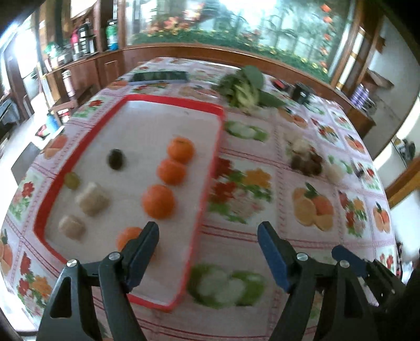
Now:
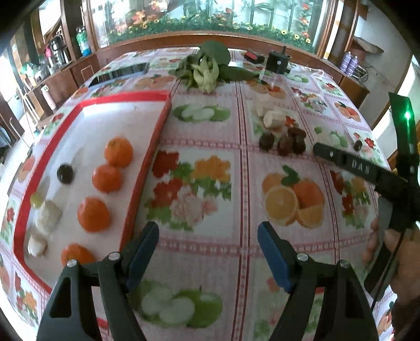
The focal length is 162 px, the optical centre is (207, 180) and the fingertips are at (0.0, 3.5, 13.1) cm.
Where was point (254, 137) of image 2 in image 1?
[286, 158]
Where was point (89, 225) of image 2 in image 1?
[156, 212]
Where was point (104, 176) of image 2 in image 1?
[172, 169]
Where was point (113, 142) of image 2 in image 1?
[181, 140]
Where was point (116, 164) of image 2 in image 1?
[181, 161]
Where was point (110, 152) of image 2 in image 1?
[176, 149]
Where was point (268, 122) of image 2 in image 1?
[296, 148]
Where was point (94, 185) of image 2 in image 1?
[158, 176]
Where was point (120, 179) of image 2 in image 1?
[185, 174]
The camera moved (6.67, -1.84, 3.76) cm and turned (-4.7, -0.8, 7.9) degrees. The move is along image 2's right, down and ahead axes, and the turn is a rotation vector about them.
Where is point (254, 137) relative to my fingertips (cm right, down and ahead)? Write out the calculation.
Match in image 1: (286, 158)
Lens distortion: too large to triangulate
Estimated depth ~ 20.6 cm
Right of the camera ~ 6.3 cm
Down from the camera ~ -5.8 cm
Offset = (right, down, depth) - fingertips = (6.3, -5.8, 20.6) - (0.0, 3.5, 13.1) = (6.3, -9.3, 7.5) cm
Would the fingertips close on that exact spot? no
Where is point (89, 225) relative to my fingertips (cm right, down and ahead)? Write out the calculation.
Match in image 1: (156, 212)
Lens distortion: too large to triangulate
Estimated depth ~ 11.6 cm
Right of the camera ~ -11.0 cm
Down from the camera ~ 4.2 cm
Offset = (right, down, depth) - fingertips = (-11.0, 4.2, 11.6) - (0.0, 3.5, 13.1) = (-11.0, 0.7, -1.5) cm
Would the fingertips close on that exact spot? no
